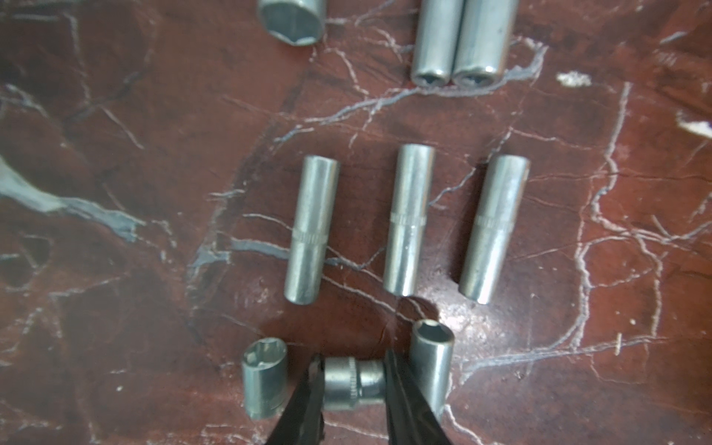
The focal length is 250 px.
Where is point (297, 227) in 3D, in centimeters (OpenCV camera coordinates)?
(-1.9, 0.2, 8.0)

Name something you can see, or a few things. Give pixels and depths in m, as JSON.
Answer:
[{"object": "short silver socket", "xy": [353, 383], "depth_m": 0.087}]

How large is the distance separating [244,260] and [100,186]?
53 millimetres

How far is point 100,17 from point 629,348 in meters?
0.220

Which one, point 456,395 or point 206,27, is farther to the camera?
point 456,395

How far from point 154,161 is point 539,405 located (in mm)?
174

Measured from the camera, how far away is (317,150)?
0.278 ft

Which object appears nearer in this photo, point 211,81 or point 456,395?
point 211,81

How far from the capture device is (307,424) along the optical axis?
0.206ft

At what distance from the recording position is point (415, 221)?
8.0 cm

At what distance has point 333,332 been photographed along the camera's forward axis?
9.7 centimetres

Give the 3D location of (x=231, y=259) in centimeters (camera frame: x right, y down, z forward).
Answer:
(-4.5, 1.3, 9.1)

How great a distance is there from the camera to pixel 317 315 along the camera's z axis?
0.096m

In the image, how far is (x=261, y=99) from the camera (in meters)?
0.082

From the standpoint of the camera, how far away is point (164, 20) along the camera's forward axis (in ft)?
0.252

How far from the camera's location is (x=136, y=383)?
0.099 metres

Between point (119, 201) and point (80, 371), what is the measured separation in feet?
0.222
